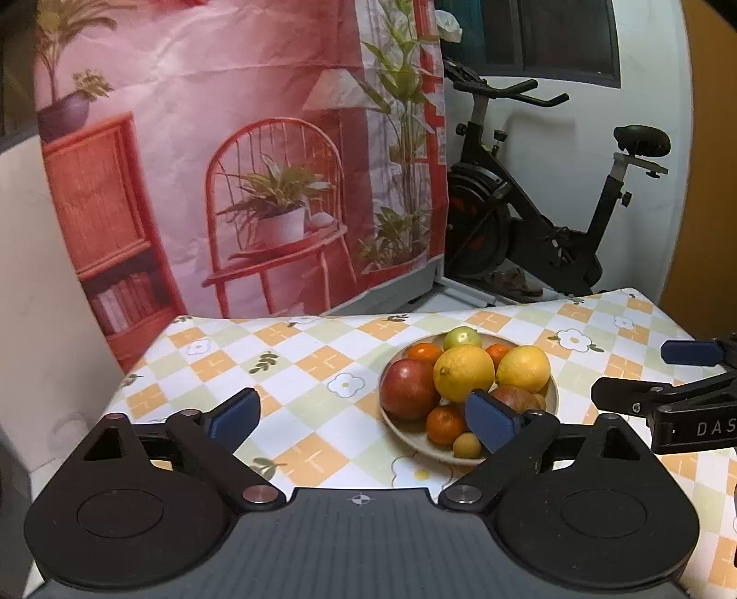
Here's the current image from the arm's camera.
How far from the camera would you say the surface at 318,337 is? approx. 49.1 centimetres
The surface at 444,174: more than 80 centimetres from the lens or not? yes
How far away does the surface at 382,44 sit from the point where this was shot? approx. 82.6 centimetres
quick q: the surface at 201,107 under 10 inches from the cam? no
